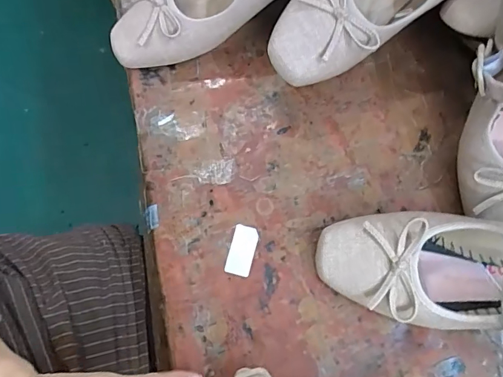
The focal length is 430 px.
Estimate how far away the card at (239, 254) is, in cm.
36.0
